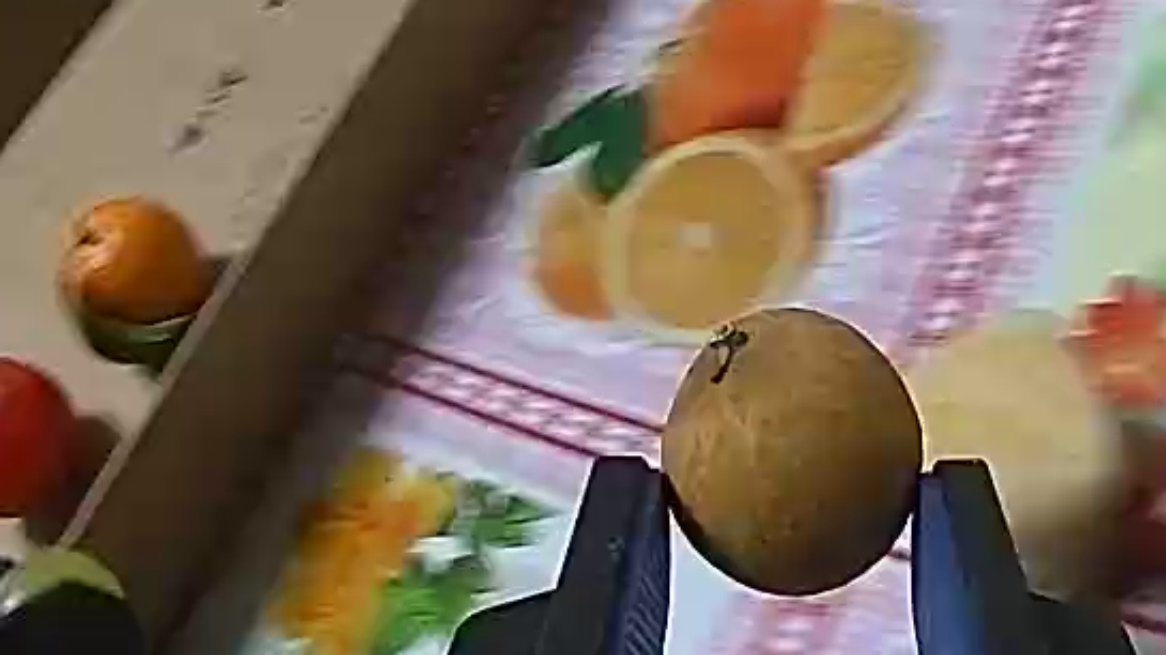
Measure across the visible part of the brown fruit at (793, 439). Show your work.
Physical size ≈ 2.7 cm
Endpoints: (757, 586), (825, 314)
Size in pixels = √((825 - 757)² + (586 - 314)²) = 280 px
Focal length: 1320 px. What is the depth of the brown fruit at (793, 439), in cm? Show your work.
Distance = focal length × physical size / size in pixels = 1320 × 2.7 / 280 = 12.7 cm
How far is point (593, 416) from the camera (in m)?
0.225
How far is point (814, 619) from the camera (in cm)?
18.5
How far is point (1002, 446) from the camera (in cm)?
16.3
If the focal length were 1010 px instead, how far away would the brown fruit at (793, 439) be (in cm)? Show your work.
Distance = focal length × physical size / size in pixels = 1010 × 2.7 / 280 = 9.7 cm
